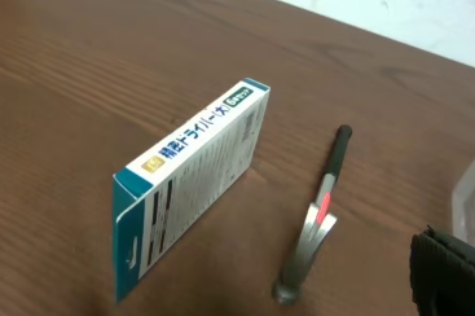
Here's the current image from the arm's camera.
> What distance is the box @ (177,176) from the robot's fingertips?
5.2in
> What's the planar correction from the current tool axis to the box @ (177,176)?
left 0.5in / down 2.4in
